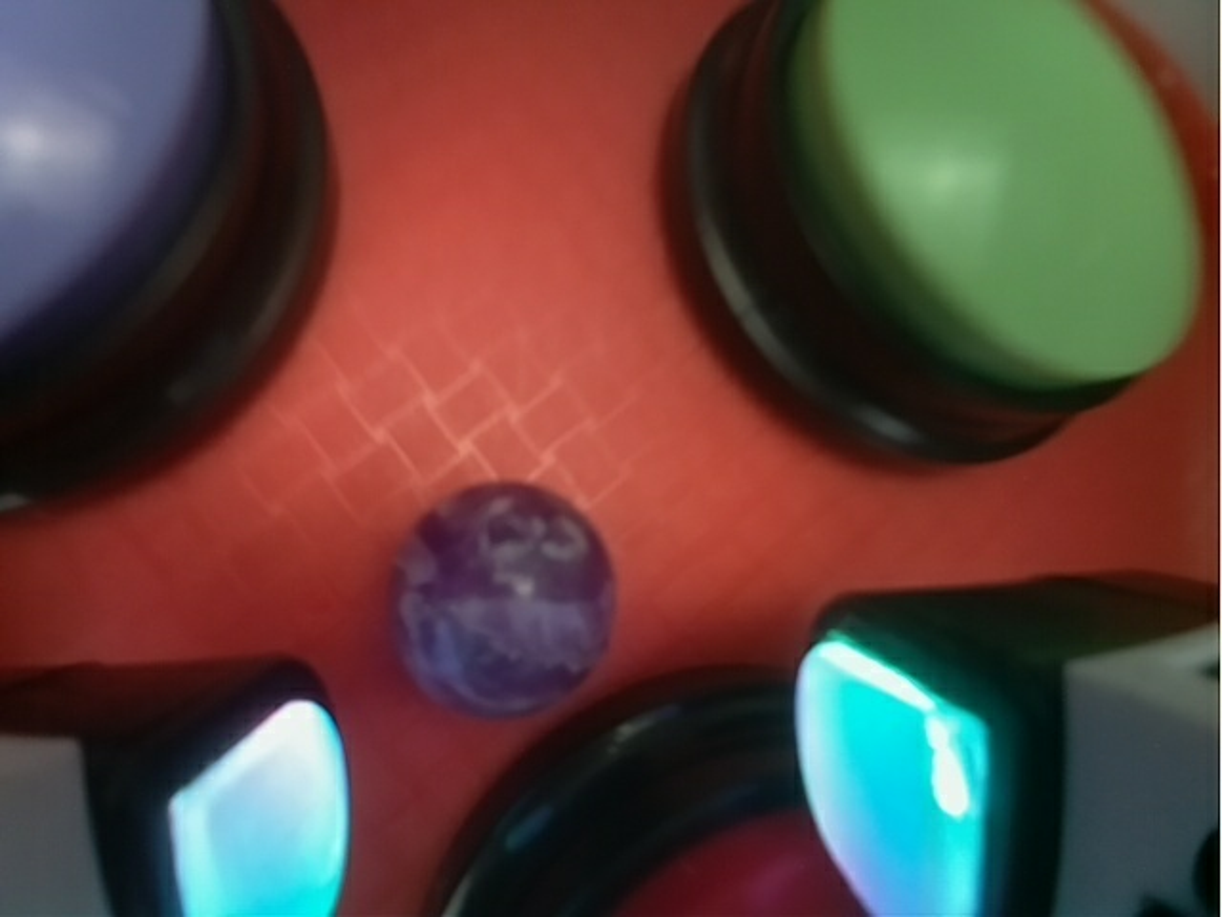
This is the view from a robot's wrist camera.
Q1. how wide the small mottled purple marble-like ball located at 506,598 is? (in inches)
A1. 0.9 in

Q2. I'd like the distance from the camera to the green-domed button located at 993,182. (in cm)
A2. 7.3 cm

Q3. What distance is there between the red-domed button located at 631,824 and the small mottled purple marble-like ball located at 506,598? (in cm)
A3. 2.9 cm

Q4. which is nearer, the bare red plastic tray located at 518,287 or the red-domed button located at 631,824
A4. The red-domed button

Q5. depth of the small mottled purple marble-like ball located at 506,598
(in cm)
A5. 6.2 cm

